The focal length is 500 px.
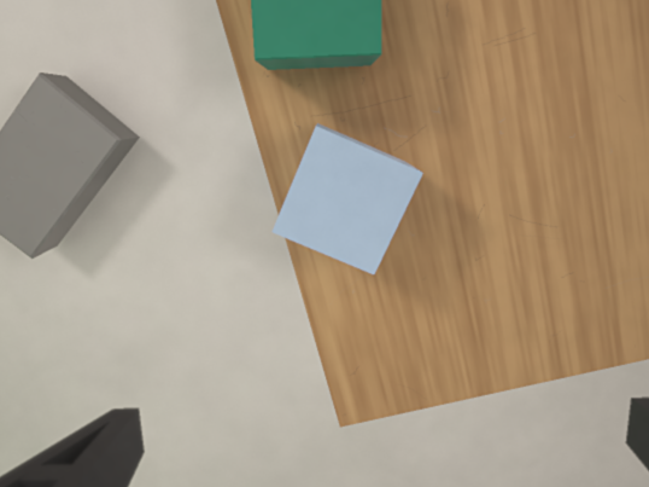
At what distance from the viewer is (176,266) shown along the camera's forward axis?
0.280m

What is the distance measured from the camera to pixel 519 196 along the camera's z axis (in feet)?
0.885

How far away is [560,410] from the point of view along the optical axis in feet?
0.994

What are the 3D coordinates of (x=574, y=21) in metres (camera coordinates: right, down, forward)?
(0.122, -0.109, 0.248)

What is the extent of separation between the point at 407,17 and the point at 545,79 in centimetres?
7.7

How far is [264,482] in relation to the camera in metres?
0.317

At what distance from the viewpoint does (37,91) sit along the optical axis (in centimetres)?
23.0

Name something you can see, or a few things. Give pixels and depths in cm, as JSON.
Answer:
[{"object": "block", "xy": [315, 7], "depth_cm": 19.8}, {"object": "cube", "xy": [346, 199], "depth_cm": 22.0}]

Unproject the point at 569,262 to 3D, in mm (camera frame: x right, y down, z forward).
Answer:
(135, 11, 279)

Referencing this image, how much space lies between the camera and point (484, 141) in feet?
0.862

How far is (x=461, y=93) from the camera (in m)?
0.256

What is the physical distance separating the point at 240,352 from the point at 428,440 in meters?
0.127

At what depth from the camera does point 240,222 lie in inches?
10.78

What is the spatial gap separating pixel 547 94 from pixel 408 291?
125 mm

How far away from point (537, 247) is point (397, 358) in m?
0.100
